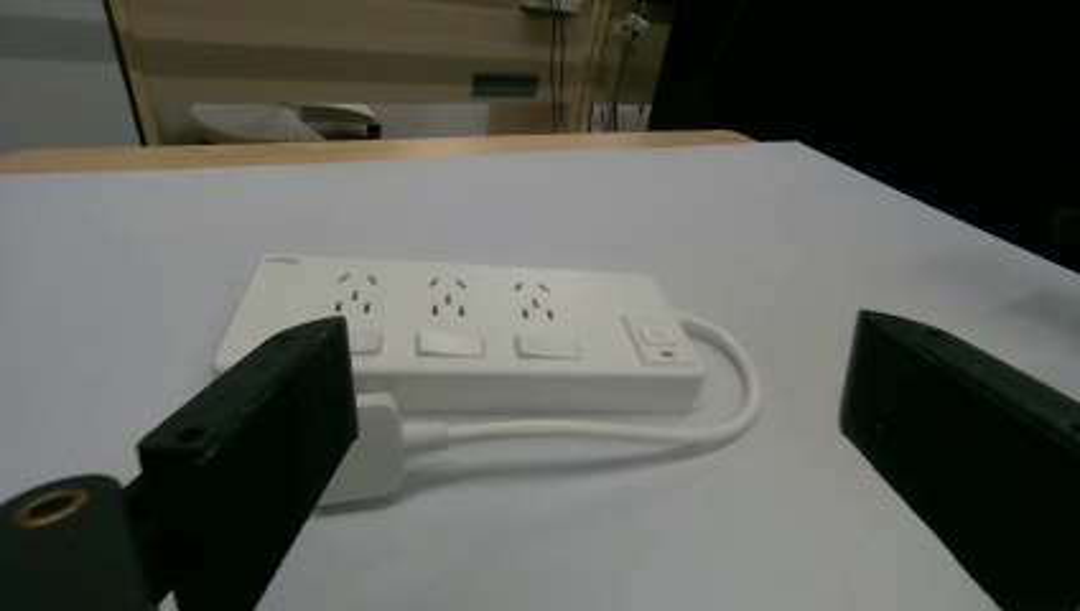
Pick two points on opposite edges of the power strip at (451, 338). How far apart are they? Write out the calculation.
Physical span ≈ 21.1 cm
Edges: (229, 327), (695, 351)
Span in pixels = √((695 - 229)² + (351 - 327)²) = 467 px
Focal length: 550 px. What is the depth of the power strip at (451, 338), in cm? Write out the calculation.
Depth = focal length × physical span / span in pixels = 550 × 21.1 / 467 = 24.9 cm
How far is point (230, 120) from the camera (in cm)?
178.3
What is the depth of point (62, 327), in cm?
25.0
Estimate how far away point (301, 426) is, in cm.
7.9
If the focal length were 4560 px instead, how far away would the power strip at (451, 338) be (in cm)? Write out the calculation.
Depth = focal length × physical span / span in pixels = 4560 × 21.1 / 467 = 206.0 cm
